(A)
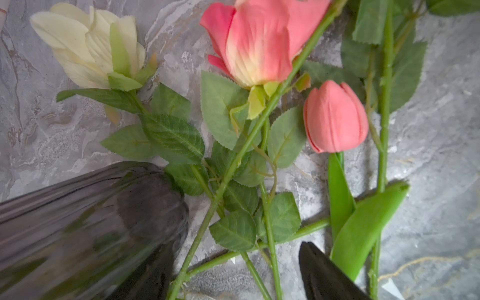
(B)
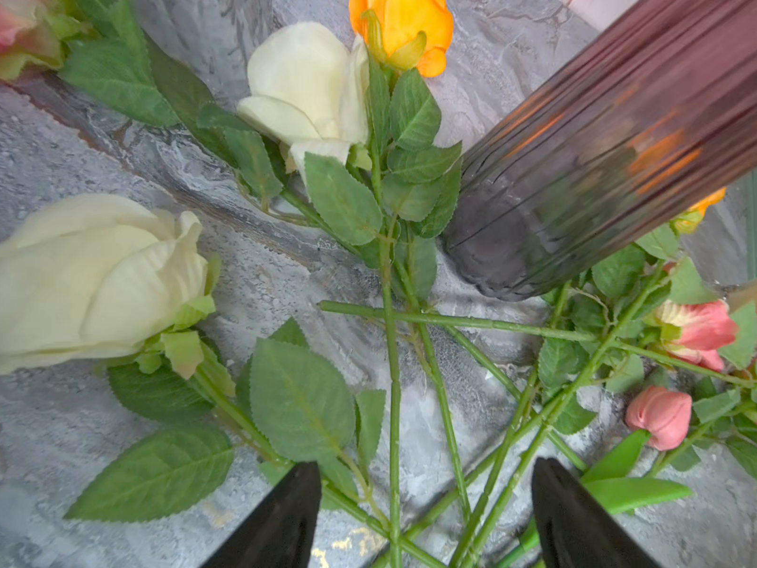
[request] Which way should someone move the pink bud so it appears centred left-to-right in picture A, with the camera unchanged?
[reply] left
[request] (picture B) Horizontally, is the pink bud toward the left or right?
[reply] right
